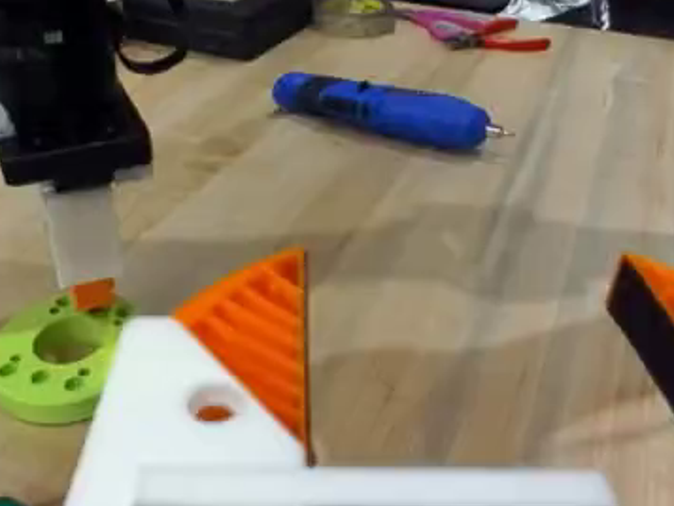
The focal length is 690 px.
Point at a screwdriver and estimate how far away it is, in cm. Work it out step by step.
Position in the image: (380, 110)
Endpoints: (274, 88), (502, 133)
Size in pixels = √((502 − 274)² + (133 − 88)²) = 232 px
Actual size ≈ 21.6 cm
Distance from the camera = focal length × actual size / size in pixels = 690 × 21.6 / 232 = 64.2 cm
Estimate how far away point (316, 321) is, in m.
0.422
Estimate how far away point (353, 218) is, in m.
0.518
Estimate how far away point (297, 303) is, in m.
0.174
